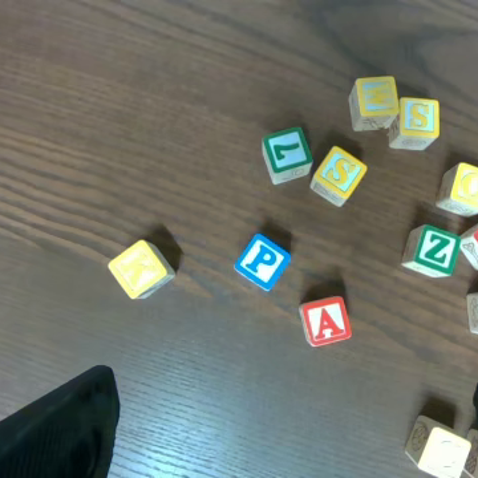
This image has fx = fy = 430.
Input: Someone wants to drag the yellow-topped cube near (x=466, y=181) to the yellow cube near (x=339, y=174). Do they drag it right or left in the picture?
1. right
2. left
Output: 2
Input: Say the robot moves its gripper 10 cm forward in the direction it's pointing. Would the fingertips end up short of where they'd be level with the yellow-topped cube near (x=466, y=181)?
1. No
2. Yes
Output: 2
